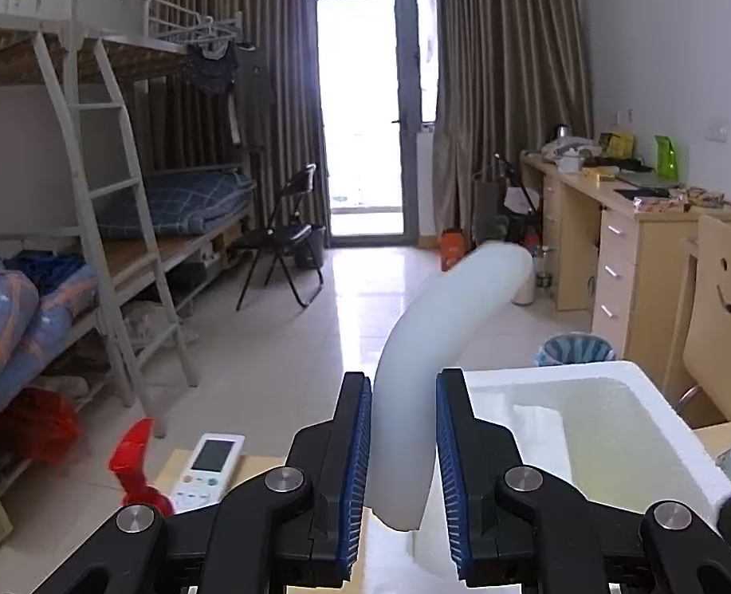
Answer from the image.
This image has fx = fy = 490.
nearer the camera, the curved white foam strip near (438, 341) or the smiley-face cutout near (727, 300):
the curved white foam strip
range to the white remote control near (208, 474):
0.4 meters
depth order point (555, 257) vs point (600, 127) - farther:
point (600, 127)
